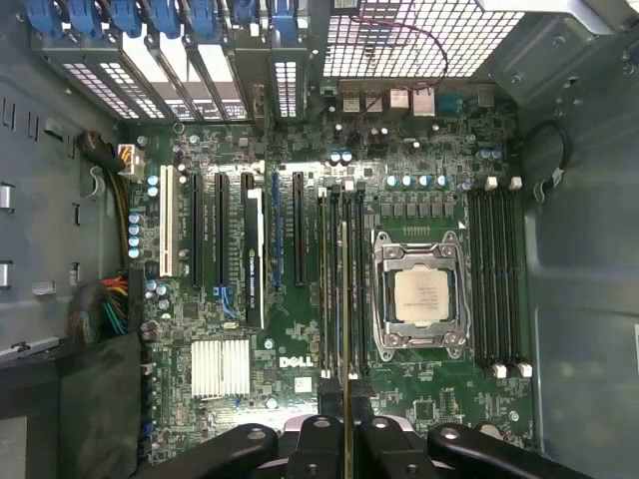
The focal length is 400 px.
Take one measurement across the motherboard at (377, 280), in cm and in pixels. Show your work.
Physical span ≈ 30.5 cm
Edge pixels: (146, 291), (525, 274)
Span in pixels = sqrt((525 - 146)^2 + (291 - 274)^2) = 379 px
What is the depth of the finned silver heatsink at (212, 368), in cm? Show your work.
Physical span ≈ 4.3 cm
Edge pixels: (192, 369), (249, 368)
Span in pixels = sqrt((249 - 192)^2 + (369 - 368)^2) = 57 px
Distance = focal length * physical span / span in pixels = 400 * 4.3 / 57 = 30.2 cm
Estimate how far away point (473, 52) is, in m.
0.260
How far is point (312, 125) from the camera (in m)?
0.327
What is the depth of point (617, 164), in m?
0.231
